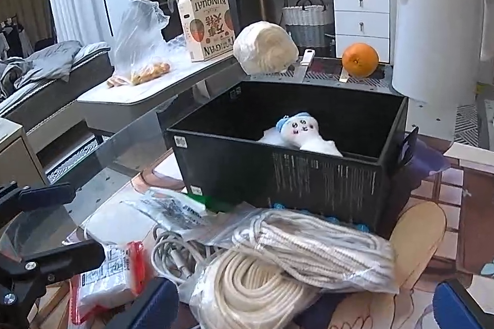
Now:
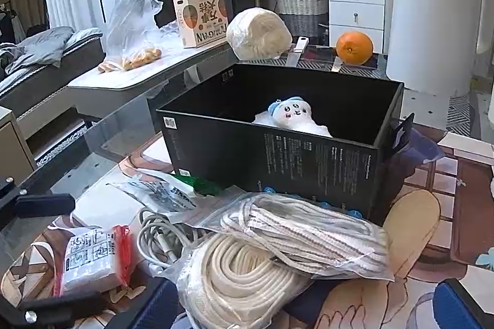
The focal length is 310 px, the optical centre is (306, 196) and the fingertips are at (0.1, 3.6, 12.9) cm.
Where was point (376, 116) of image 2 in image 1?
[381, 131]
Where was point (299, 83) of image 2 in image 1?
[306, 99]
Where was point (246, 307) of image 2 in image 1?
[257, 320]
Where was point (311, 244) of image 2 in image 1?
[319, 259]
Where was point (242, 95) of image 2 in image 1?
[250, 113]
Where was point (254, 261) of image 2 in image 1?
[264, 276]
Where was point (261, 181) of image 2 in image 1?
[270, 198]
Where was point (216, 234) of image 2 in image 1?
[228, 250]
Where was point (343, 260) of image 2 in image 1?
[350, 274]
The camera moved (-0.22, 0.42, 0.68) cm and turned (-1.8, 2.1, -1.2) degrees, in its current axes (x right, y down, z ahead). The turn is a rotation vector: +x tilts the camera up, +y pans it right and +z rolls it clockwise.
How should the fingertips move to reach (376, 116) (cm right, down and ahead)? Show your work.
In image 1: (381, 131)
Lens distortion: small
Corrected for the turn = (381, 131) rotated by (1.8, -2.1, 1.2) degrees = (371, 123)
Shift in y = 123 - 116 = 7 px, too small to triangulate
Depth: about 27.5 cm
Right of the camera: about 6.4 cm
Down from the camera: about -7.4 cm
Offset = (right, down, depth) - fingertips = (6.4, -7.4, 27.5) - (0.1, 3.6, 12.9) = (6.3, -11.0, 14.6) cm
Between the fingers? no
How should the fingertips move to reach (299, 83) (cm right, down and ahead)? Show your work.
In image 1: (306, 99)
Lens distortion: small
Corrected for the turn = (306, 99) rotated by (1.8, -2.1, 1.2) degrees = (297, 88)
Shift in y = 88 - 83 = 5 px, too small to triangulate
Depth: about 28.6 cm
Right of the camera: about -0.7 cm
Down from the camera: about -10.9 cm
Offset = (right, down, depth) - fingertips = (-0.7, -10.9, 28.6) - (0.1, 3.6, 12.9) = (-0.8, -14.5, 15.7) cm
Between the fingers? no
